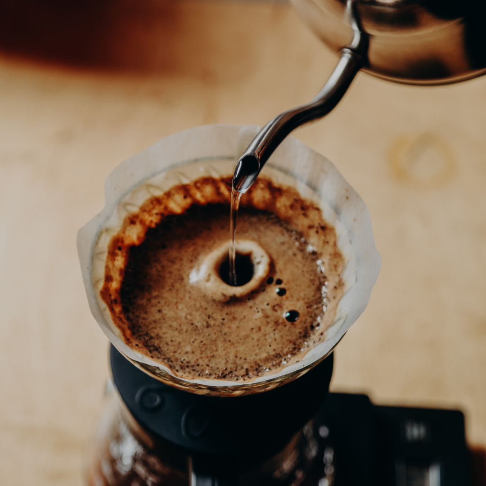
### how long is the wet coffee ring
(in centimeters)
about 3.4 cm

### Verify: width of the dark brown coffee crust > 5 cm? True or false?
true

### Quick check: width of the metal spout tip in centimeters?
about 0.9 cm

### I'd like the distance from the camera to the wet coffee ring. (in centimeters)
about 33.1 cm

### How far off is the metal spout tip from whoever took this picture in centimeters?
about 29.4 cm

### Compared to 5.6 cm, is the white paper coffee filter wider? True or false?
true

